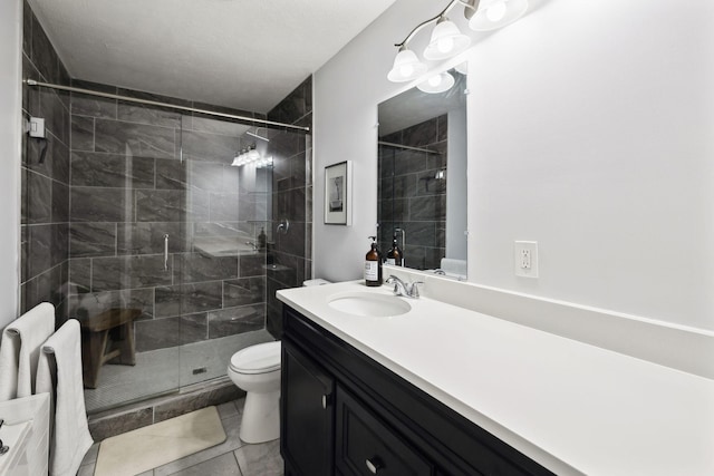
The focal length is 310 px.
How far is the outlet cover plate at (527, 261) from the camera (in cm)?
102.4
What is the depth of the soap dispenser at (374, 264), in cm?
156.4
